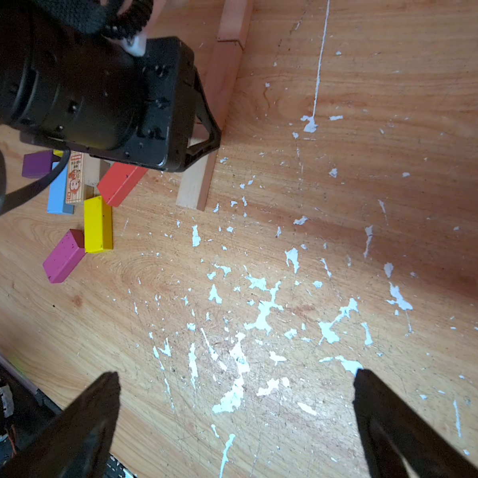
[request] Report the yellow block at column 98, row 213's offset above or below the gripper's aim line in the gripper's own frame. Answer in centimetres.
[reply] 2.8 cm down
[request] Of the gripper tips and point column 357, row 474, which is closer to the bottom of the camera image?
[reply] point column 357, row 474
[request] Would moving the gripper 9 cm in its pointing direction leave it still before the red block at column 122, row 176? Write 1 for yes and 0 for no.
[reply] 1
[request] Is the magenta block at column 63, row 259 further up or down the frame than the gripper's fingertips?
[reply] up
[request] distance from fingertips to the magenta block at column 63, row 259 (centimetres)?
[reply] 30.1 cm
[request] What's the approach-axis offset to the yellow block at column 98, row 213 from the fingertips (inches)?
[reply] 8.5 in
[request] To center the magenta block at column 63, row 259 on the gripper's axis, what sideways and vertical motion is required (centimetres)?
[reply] 20.7 cm to the left and 7.9 cm down
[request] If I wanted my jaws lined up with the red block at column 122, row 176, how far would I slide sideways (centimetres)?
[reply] 12.8 cm to the left
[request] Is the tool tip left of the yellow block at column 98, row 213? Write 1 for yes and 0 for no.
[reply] 0
